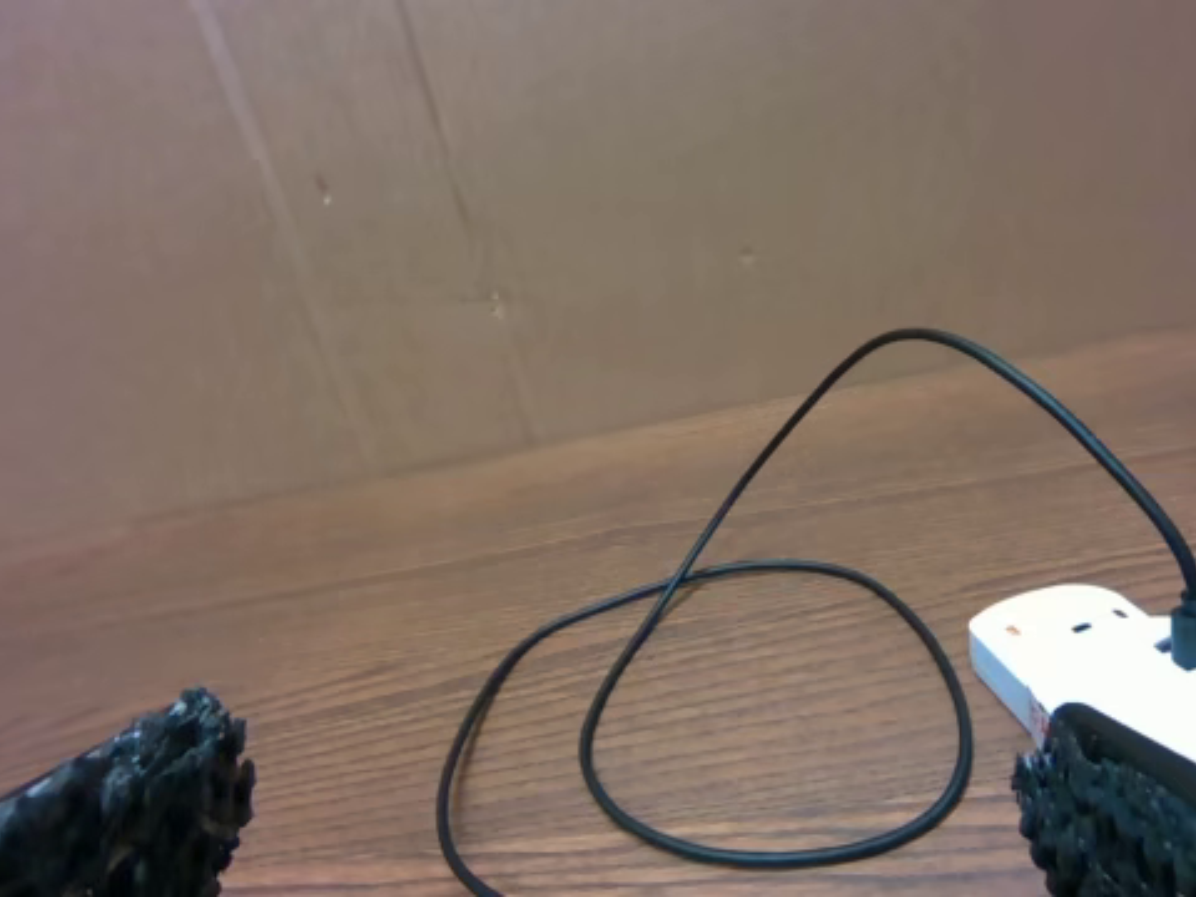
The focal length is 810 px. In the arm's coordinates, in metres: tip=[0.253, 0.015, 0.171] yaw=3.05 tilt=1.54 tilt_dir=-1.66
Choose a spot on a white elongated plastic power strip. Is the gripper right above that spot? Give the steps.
White elongated plastic power strip: at (1070, 646)
Going straight down, the gripper lands: below the picture
Error right in the picture: about 0.124 m
Error up in the picture: about 0.168 m
Picture right, in the arm's axes = (cos(yaw), sin(yaw)) = (cos(3.05), sin(3.05)) = (-0.996, 0.091)
Picture up, in the arm's axes = (-sin(yaw), cos(yaw)) = (-0.091, -0.996)
Move = error right * picture right + error up * picture up = 0.124 * (-0.996, 0.091) + 0.168 * (-0.091, -0.996) = (-0.139, -0.156) m
New position = tip + move = (0.253, 0.015) + (-0.139, -0.156) = (0.114, -0.141) m
Distance to move = sqrt((-0.139)^2 + (-0.156)^2) = 0.209 m
Lined up (within 0.02 m)? 0.209 >= 0.02, so no
